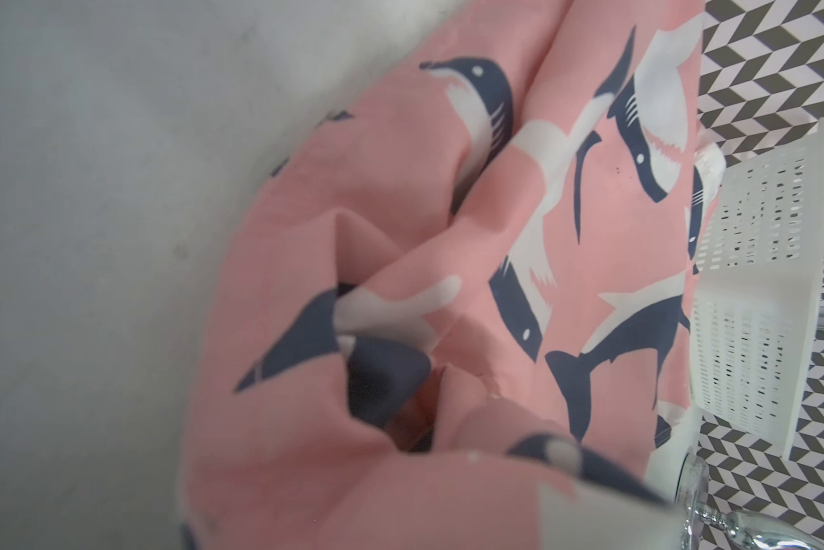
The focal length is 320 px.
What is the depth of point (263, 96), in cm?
6.9
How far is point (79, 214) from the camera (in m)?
0.052
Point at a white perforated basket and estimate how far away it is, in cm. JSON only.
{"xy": [759, 258], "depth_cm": 31.5}
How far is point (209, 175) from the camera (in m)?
0.064
